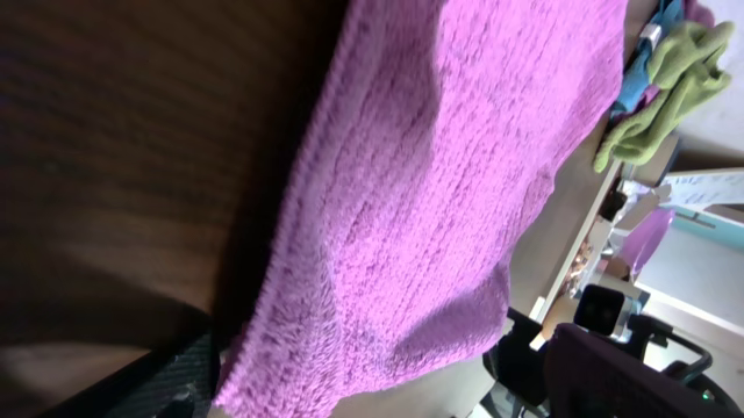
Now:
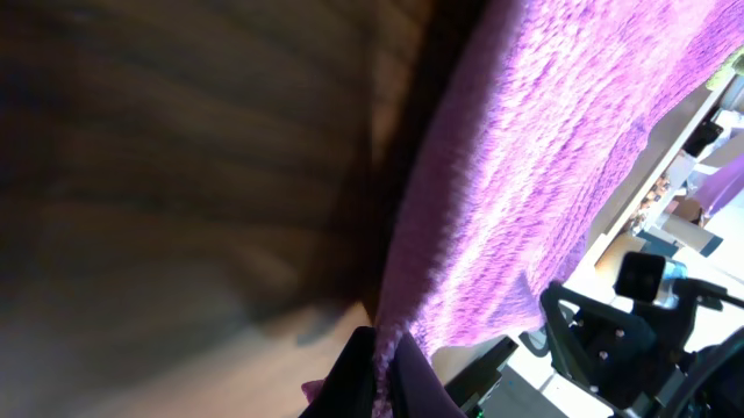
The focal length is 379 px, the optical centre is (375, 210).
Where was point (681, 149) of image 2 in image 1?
[597, 215]
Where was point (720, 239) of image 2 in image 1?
[647, 294]
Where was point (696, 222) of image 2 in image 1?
[627, 278]
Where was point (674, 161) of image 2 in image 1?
[593, 227]
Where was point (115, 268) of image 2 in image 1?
out of view
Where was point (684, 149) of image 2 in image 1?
[599, 214]
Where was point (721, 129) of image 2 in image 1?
[625, 197]
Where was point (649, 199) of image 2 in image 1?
[577, 262]
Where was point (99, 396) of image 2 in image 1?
out of view
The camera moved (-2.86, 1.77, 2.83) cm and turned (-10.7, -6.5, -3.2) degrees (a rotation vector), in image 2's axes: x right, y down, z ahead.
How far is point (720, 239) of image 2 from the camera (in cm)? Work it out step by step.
Same point in image 1: (647, 294)
Lens distortion: small
Corrected for the turn = (647, 294) rotated by (10.7, 6.5, 3.2) degrees = (705, 243)
Shift in x = 705 - 720 = -15 px
Pixels from centre = 705 - 375 = 330 px
Depth = (focal length · move right - pixels from centre · move ahead) / shift = (379 · (-2.86) - 330 · 2.83) / (-15) = (-1083.94 - 933.9) / (-15) = -2017.84 / (-15) = 134.5 cm
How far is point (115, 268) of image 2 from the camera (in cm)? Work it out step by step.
Same point in image 1: out of view, so can't triangulate
Depth ≈ 5.2 cm
